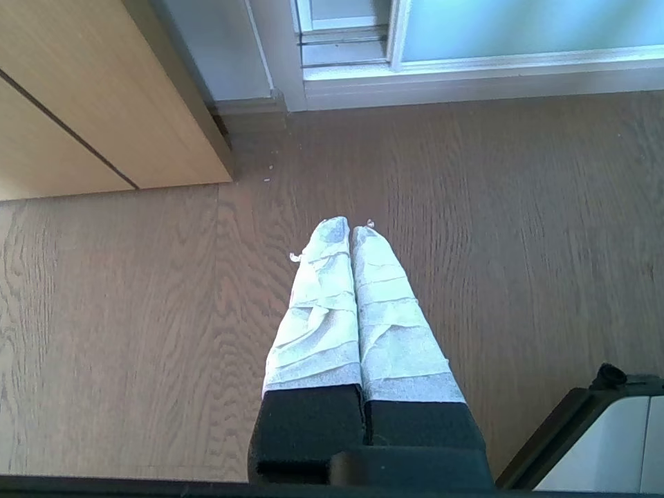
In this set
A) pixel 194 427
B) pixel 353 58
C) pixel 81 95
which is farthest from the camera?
pixel 353 58

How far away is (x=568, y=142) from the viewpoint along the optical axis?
2.483ft

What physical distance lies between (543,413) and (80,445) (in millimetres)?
675

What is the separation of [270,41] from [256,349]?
1.438ft

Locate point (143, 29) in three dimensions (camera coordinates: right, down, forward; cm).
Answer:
(-17.1, -19.9, 40.1)

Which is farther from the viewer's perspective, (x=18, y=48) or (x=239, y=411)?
(x=239, y=411)

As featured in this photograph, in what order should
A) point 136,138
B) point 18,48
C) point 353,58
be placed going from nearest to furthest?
point 18,48
point 136,138
point 353,58

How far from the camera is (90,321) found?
2.274 feet

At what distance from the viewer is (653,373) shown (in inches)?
25.82

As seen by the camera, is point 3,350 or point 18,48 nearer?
point 18,48

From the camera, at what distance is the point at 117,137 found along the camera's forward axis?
0.565 meters

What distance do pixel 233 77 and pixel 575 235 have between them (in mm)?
568

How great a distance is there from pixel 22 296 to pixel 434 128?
734 millimetres

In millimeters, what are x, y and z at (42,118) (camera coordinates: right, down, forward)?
(-339, -153, 509)

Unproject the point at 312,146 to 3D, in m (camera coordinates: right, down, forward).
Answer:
(-0.034, -0.172, 0.766)

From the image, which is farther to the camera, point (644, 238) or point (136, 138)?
point (644, 238)

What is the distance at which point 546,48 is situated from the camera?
0.692 m

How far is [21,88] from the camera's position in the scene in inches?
17.96

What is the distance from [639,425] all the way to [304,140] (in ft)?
1.923

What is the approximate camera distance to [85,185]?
69.4 centimetres

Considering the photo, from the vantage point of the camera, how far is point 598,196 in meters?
0.731

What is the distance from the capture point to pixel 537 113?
0.772 metres

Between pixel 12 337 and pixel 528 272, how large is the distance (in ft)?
2.676
